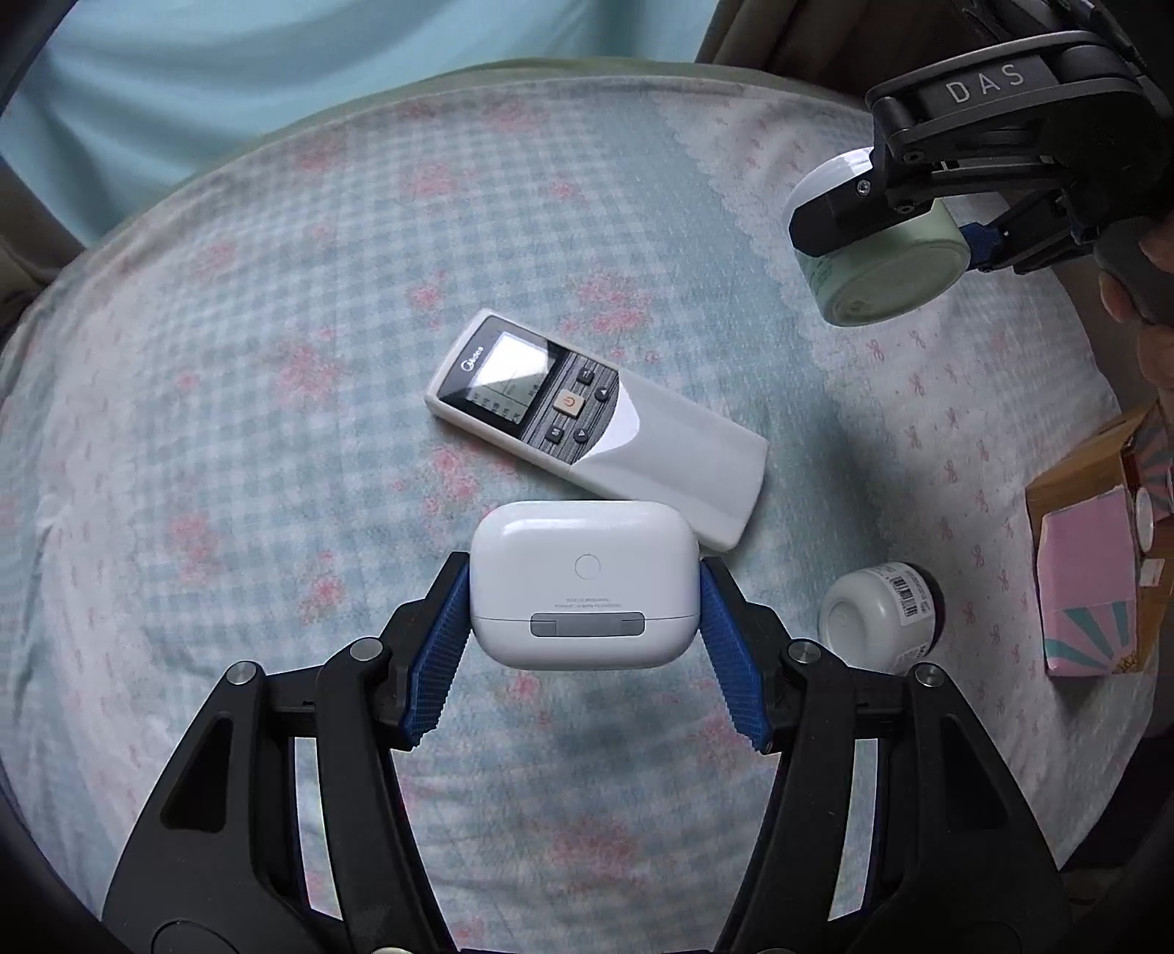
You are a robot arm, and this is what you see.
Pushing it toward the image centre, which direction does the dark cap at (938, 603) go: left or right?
Left.

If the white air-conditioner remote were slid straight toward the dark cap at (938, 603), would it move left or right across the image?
Right.

